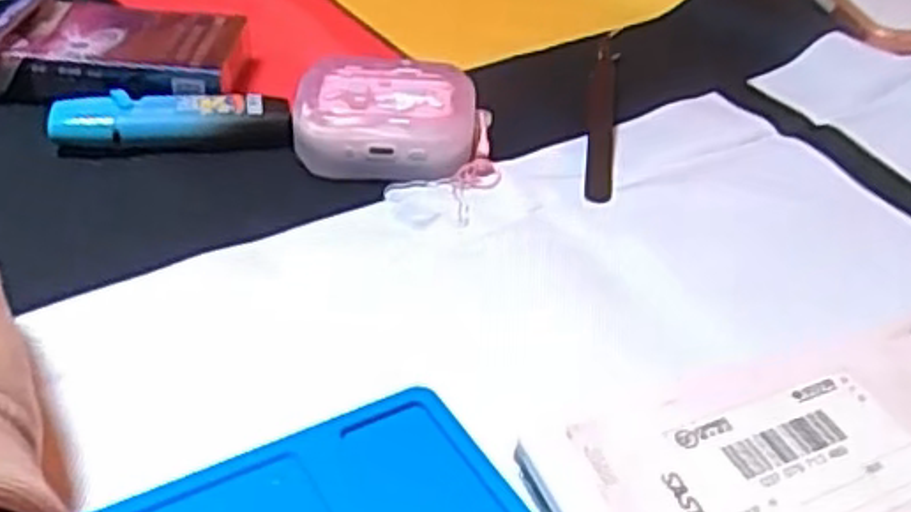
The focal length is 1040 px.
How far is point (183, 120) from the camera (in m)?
0.378
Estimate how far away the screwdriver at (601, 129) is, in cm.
42.6
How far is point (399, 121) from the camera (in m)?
0.366
